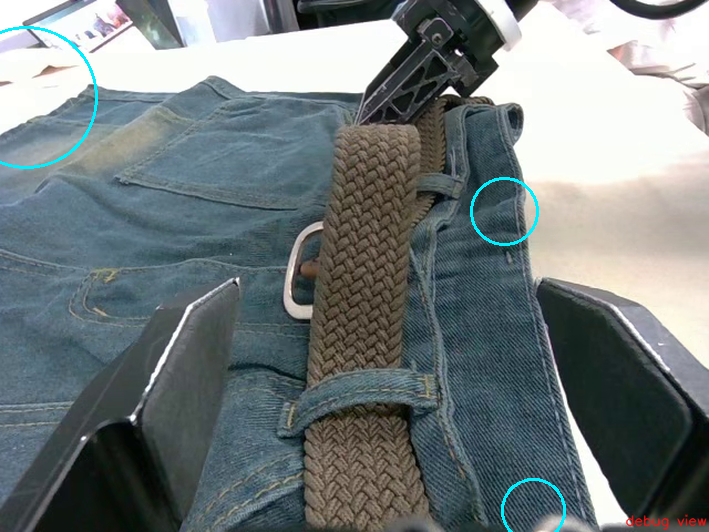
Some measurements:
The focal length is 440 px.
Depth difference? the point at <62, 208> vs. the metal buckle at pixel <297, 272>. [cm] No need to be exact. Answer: Around 7 centimetres deeper.
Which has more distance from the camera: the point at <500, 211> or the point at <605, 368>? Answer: The point at <500, 211> is farther.
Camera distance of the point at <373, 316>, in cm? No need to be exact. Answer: About 16 centimetres.
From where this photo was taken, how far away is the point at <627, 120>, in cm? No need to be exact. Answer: Depth: 29 centimetres.
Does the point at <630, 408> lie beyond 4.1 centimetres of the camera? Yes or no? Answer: Yes
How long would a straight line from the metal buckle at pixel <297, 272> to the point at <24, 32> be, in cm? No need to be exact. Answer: Around 83 centimetres.
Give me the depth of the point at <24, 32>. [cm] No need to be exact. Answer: It's 71 centimetres away.
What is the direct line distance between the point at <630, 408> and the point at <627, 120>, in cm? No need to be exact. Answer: My estimate is 29 centimetres.
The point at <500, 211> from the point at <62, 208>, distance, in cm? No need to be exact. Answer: approx 26 centimetres
